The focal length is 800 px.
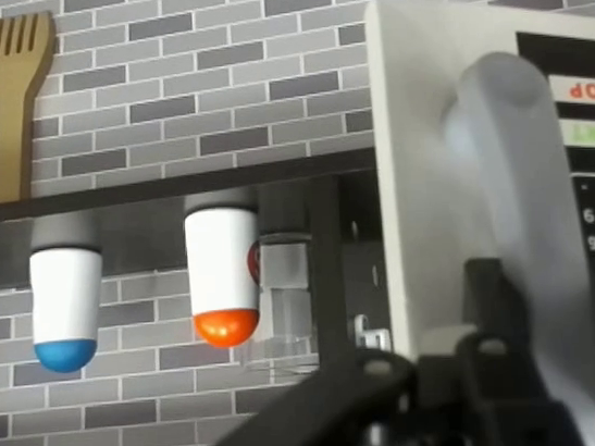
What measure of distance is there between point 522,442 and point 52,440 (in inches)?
17.16

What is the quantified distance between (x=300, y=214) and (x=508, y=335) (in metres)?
0.242

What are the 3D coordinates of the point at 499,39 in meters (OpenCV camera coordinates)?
(0.052, -0.047, 0.201)

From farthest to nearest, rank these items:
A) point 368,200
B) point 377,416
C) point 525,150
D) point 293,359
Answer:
point 293,359 → point 368,200 → point 525,150 → point 377,416

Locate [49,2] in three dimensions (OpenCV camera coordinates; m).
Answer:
(-0.157, -0.142, 0.541)

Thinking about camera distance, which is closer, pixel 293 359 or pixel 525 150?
pixel 525 150

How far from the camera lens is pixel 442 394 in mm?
121

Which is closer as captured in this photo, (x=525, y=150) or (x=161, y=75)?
(x=525, y=150)

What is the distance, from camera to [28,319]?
499 mm

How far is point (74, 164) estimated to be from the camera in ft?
1.687

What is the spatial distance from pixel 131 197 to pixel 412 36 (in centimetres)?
19.6

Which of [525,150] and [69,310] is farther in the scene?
[69,310]

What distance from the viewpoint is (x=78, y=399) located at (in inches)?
19.02

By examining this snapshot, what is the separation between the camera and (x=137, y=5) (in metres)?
0.524

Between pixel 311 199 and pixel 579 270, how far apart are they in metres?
0.183

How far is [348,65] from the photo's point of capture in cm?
47.4

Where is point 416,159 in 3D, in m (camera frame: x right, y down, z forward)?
(0.027, -0.015, 0.181)

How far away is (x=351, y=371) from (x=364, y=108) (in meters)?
0.359

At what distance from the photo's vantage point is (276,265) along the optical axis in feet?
1.381

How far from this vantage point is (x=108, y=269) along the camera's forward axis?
1.551 ft

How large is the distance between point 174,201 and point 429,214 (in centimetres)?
19.8

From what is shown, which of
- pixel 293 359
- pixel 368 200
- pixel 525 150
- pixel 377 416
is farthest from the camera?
pixel 293 359

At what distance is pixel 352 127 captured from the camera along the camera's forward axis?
0.465 metres
